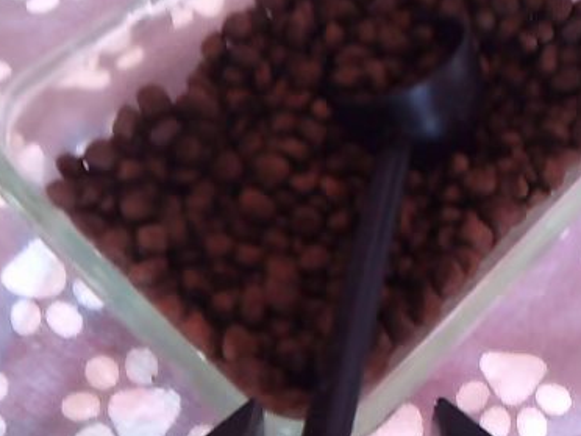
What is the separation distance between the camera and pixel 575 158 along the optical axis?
0.652 ft

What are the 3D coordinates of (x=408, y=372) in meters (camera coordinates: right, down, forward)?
(0.026, 0.034, 0.150)

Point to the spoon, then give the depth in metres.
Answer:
(366, 257), 0.162 metres

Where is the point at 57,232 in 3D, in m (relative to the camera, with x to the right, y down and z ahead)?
(-0.051, 0.003, 0.159)

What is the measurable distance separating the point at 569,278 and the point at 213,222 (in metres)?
0.12

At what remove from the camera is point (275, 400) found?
148mm

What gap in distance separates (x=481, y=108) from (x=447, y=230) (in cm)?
4.7

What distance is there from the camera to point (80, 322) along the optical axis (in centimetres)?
21.1

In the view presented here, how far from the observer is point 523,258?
161 mm

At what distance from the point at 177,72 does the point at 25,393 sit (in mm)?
100

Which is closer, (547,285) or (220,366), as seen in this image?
(220,366)

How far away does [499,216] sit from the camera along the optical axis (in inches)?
7.15

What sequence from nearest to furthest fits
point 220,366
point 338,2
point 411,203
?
point 220,366 → point 411,203 → point 338,2

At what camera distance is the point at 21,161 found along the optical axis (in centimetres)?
16.9

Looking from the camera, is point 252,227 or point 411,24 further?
point 411,24

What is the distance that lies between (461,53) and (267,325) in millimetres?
91

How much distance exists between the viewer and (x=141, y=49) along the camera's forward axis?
192mm

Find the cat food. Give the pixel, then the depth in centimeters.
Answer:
(250,194), 19.5 centimeters

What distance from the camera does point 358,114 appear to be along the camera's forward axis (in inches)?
7.83
